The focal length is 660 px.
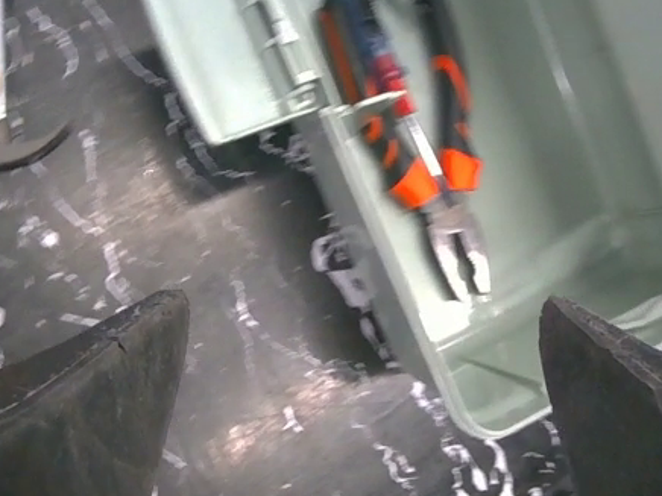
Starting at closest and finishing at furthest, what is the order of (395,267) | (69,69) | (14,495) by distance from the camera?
(14,495) < (395,267) < (69,69)

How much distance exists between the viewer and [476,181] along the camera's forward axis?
0.42 m

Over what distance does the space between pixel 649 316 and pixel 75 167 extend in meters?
0.31

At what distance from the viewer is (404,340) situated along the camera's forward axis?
1.076 feet

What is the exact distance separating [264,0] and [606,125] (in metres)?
0.25

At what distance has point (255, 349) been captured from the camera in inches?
14.77

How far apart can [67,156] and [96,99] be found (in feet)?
0.12

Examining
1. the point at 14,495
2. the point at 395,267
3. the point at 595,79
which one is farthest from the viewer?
the point at 595,79

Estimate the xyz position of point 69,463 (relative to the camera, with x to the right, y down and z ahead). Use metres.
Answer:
(-0.037, 0.031, 0.096)

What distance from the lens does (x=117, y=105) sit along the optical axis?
1.193 feet

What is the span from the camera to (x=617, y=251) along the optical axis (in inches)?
17.05

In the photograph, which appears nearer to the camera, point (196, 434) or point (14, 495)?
point (14, 495)

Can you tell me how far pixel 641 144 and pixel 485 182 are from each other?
0.10 m

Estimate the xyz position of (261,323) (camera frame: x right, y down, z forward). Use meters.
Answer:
(-0.038, 0.043, 0.377)

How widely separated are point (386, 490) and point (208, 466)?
10.6 cm

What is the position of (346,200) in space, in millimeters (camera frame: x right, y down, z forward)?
(8, -23, 318)

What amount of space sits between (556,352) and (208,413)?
266 millimetres

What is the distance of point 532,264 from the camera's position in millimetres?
421

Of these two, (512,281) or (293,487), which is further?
(512,281)

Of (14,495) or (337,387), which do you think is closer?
(14,495)

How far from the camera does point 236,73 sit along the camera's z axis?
0.954ft

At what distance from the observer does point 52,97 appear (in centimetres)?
35.5

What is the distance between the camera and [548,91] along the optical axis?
43.7 centimetres
